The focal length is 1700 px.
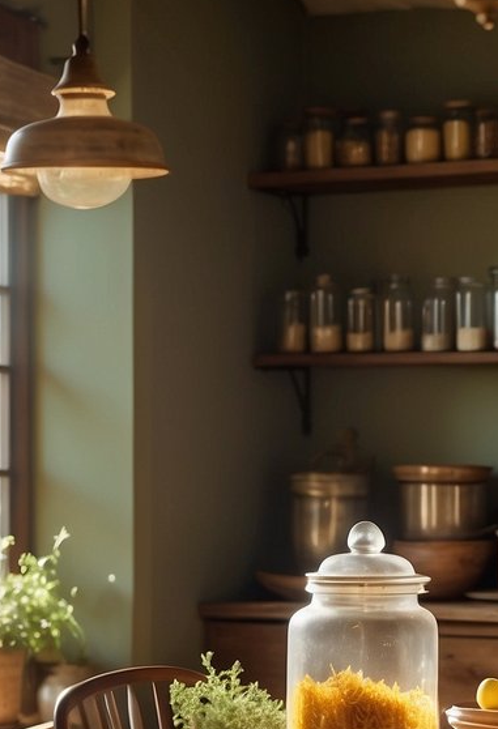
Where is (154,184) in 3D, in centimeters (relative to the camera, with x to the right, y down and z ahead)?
(-23, -44, 419)

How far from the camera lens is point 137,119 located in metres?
4.10

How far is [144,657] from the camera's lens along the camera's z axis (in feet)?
13.4

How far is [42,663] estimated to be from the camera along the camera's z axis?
3.94 metres

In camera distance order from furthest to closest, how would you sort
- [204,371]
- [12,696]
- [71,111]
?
1. [204,371]
2. [12,696]
3. [71,111]

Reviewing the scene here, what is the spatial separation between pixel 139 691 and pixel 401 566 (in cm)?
157

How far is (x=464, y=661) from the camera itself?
419cm

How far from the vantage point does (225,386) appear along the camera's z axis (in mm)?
4590

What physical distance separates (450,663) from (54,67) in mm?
1746

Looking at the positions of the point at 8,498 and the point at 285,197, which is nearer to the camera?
the point at 8,498

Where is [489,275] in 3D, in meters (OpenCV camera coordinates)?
(0.67, -0.25, 4.74)

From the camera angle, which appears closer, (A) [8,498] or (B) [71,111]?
(B) [71,111]

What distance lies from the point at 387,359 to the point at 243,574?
0.71 metres

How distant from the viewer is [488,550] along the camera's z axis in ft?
14.7

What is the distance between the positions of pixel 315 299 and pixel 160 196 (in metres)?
0.71

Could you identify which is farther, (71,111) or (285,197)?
(285,197)

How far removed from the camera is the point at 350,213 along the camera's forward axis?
506 cm

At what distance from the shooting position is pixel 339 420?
16.5 ft

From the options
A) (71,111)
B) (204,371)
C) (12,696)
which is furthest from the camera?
(204,371)

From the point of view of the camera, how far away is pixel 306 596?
4.36 m

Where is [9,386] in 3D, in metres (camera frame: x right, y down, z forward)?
(-0.57, 0.05, 4.09)

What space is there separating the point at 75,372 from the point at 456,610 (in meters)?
1.12

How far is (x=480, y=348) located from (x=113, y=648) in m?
1.31
